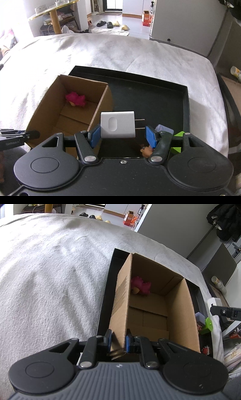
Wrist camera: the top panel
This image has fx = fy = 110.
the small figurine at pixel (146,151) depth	25 centimetres
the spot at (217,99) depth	36 centimetres
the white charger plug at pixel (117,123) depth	13 centimetres
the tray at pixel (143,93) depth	37 centimetres
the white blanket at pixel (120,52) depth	52 centimetres
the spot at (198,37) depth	115 centimetres
